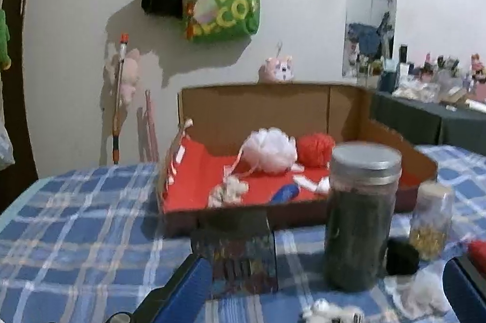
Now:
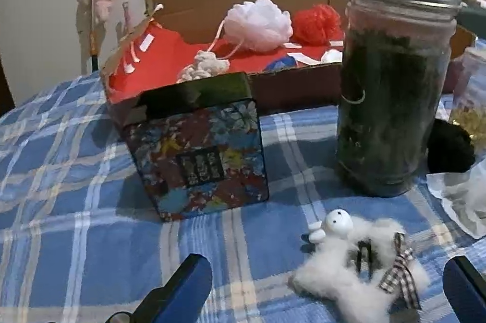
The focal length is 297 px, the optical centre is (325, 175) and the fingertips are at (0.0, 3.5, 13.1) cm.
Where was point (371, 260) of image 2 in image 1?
out of view
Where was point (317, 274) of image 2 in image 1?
out of view
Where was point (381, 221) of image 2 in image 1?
[347, 307]
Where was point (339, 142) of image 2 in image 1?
[324, 256]
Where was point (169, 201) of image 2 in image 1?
[214, 288]
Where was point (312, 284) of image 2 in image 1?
out of view
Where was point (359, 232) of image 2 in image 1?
[333, 313]
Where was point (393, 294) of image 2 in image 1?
out of view
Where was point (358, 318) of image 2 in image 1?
out of view
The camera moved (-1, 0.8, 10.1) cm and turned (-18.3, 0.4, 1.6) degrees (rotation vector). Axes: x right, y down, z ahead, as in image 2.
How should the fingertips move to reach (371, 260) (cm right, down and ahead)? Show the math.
Match in image 1: out of view, so can't triangulate
Depth by eye ≈ 13.4 cm
Right of the camera ≈ 2.2 cm
Down from the camera ≈ 4.0 cm
Offset = (right, down, depth) - fingertips = (2.2, 4.0, 13.4) - (0.0, 3.5, 13.1) = (2.2, 0.5, 0.3) cm
Would closing now pinch that exact spot? maybe
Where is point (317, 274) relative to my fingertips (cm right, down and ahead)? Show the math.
Match in image 1: out of view, so can't triangulate
Depth by eye ≈ 12.9 cm
Right of the camera ≈ -0.4 cm
Down from the camera ≈ 4.5 cm
Offset = (right, down, depth) - fingertips = (-0.4, 4.5, 12.9) - (0.0, 3.5, 13.1) = (-0.4, 1.0, -0.2) cm
Would closing now pinch that exact spot? yes
